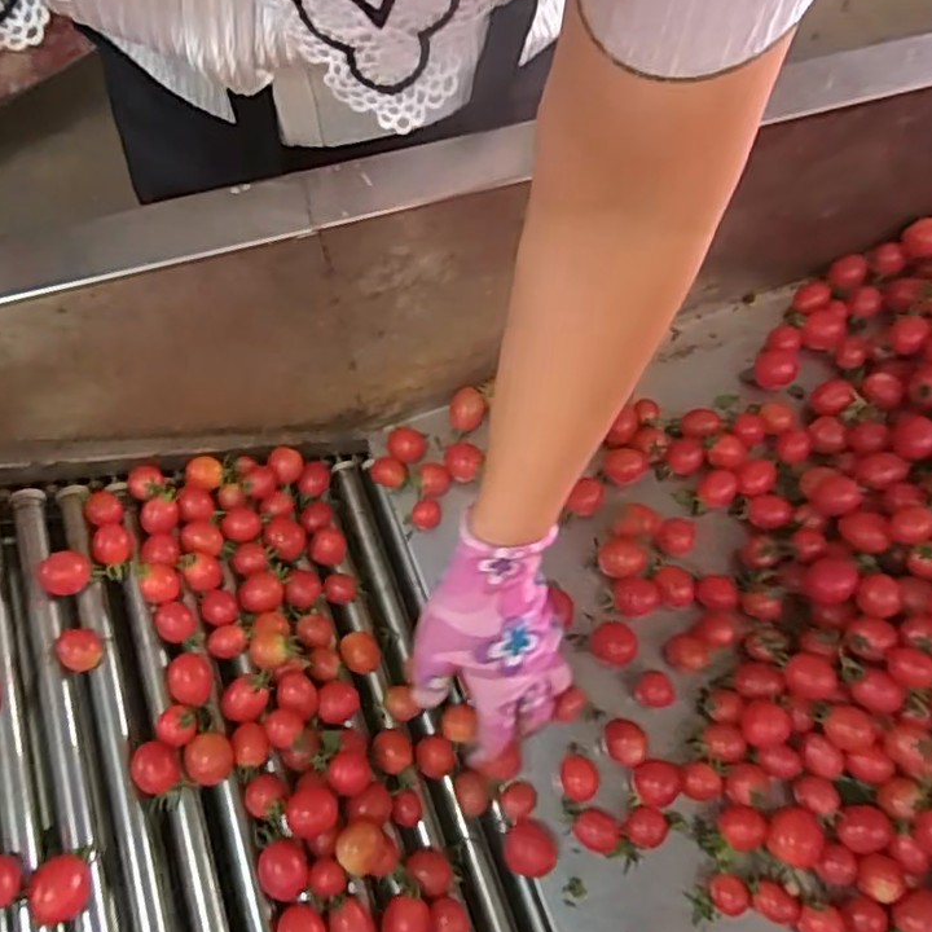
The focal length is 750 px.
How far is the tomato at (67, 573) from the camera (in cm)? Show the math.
Opposite edges: (37, 573), (91, 573)
Physical size ≈ 3.6 cm
Size in the image = 91 - 37 = 54 px
Depth = focal length · physical size / size in the image = 750 · 3.6 / 54 = 50.0 cm
